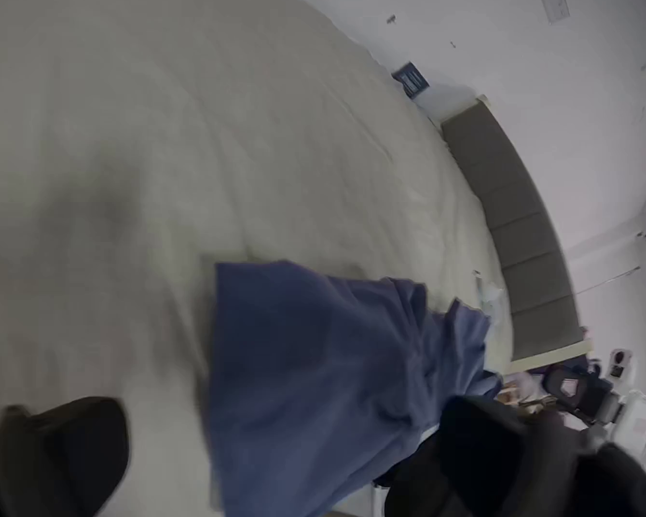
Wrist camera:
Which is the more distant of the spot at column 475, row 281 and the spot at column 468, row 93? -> The spot at column 468, row 93, it's more distant.
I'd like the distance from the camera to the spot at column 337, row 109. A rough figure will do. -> 13 in or so.
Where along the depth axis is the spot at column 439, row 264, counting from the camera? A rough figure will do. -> Maybe 17 in.
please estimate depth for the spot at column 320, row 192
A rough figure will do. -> Around 9 in.
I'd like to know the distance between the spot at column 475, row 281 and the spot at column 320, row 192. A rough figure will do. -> Just about 25 in.
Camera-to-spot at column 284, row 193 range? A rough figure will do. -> Roughly 7 in.
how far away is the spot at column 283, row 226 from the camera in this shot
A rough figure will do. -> I'd say 7 in.
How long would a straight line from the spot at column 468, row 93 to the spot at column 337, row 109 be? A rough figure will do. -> Close to 50 in.
